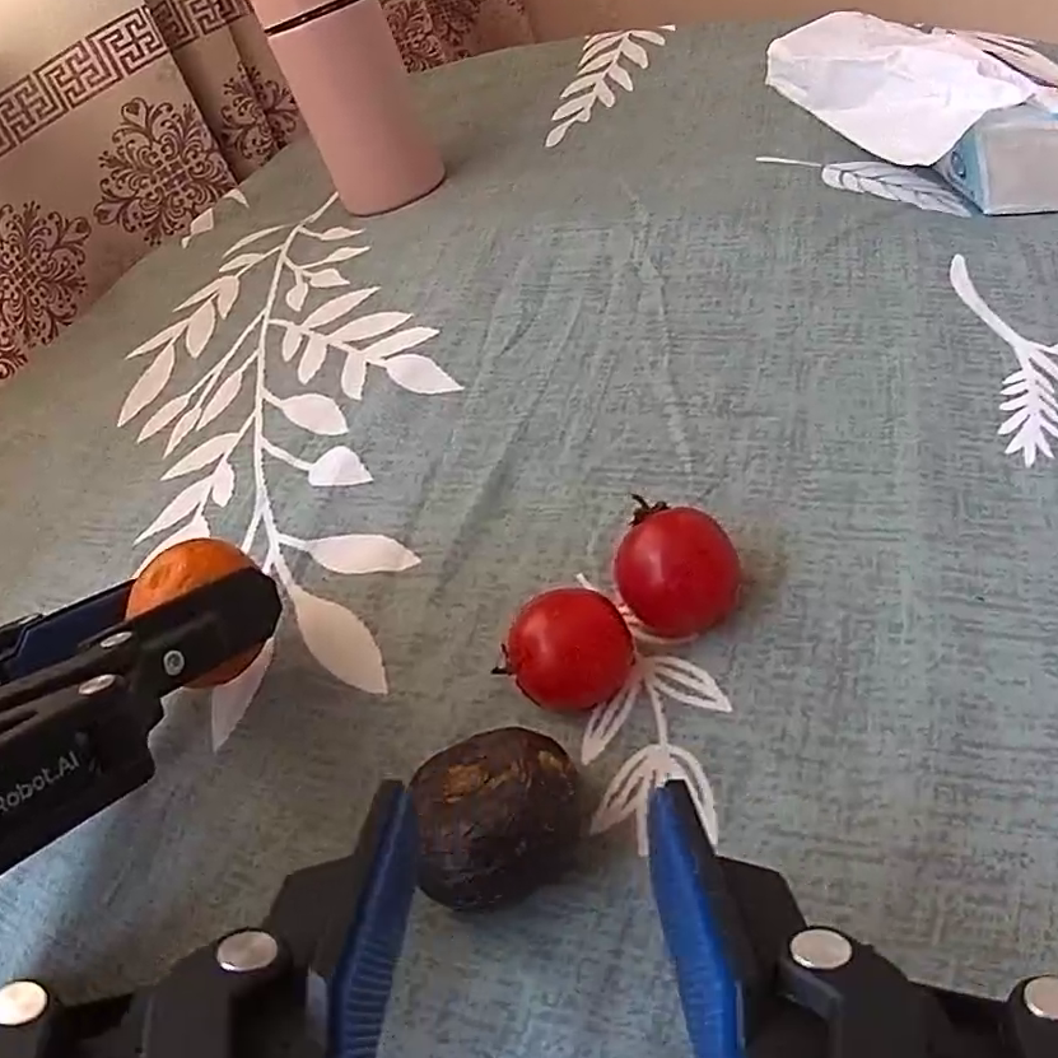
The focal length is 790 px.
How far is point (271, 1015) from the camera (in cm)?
7.2
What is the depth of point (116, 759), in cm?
11.9
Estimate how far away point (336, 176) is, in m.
0.399
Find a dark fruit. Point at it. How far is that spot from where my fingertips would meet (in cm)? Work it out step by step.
Where the fingertips would meet: pixel (531, 826), depth ~ 12.9 cm
Dark fruit: pixel (495, 800), depth ~ 14.4 cm
Forward = object depth - fingertip depth = 14.4 - 12.9 = 1.5 cm
Right of the fingertips ~ -0.7 cm
Down from the fingertips ~ -0.1 cm
Distance = sqrt(forward**2 + right**2 + down**2) = sqrt(1.5**2 + (-0.7)**2 + (-0.1)**2) = 1.7 cm
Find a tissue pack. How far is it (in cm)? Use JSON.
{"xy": [1054, 150], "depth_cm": 22.6}
